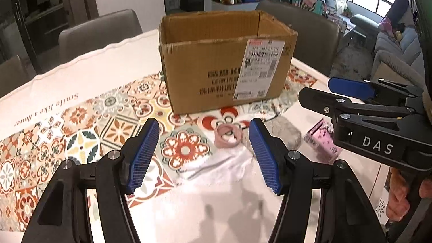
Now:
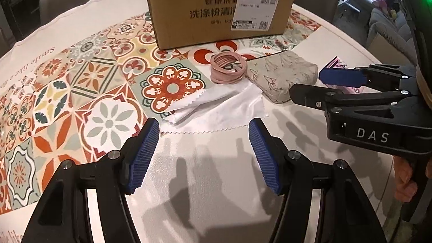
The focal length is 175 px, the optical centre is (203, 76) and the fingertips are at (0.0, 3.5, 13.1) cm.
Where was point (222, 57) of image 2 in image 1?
[224, 126]
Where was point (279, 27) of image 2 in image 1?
[275, 92]
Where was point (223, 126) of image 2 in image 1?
[221, 181]
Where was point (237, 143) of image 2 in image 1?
[232, 194]
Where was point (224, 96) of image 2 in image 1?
[224, 159]
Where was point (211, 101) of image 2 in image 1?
[214, 163]
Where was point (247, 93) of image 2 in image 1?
[241, 157]
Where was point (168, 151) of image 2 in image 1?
[181, 199]
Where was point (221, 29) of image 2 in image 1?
[224, 100]
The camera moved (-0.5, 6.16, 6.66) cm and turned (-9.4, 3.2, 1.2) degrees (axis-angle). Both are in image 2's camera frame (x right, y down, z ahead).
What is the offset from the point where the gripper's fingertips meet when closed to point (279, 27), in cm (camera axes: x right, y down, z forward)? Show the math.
Same point in image 1: (275, 92)
Lens distortion: too large to triangulate
Depth by eye: about 28.3 cm
Right of the camera: about 13.4 cm
Down from the camera: about -8.8 cm
From the fingertips = (right, down, depth) - fingertips = (13.4, -8.8, 28.3) - (0.0, 3.5, 13.1) = (13.4, -12.3, 15.2) cm
If I closed now, would that point be between the fingertips? no
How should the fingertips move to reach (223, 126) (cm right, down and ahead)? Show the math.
Same point in image 1: (221, 181)
Lens distortion: too large to triangulate
Depth by eye: about 17.7 cm
Right of the camera: about 2.0 cm
Down from the camera: about 5.3 cm
From the fingertips = (right, down, depth) - fingertips = (2.0, 5.3, 17.7) - (0.0, 3.5, 13.1) = (2.0, 1.8, 4.6) cm
If I closed now, would that point be between the fingertips? no
